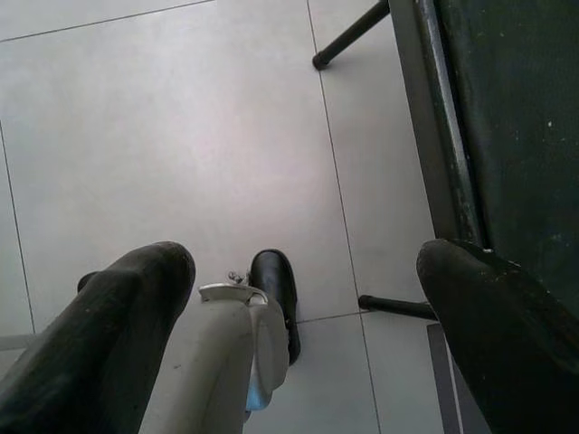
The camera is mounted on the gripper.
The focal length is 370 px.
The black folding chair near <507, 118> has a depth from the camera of 18 cm.
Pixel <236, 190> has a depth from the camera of 63 cm.
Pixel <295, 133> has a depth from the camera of 62 cm.
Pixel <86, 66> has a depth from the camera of 63 cm.
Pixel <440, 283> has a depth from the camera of 9 cm.
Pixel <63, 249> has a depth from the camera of 64 cm.
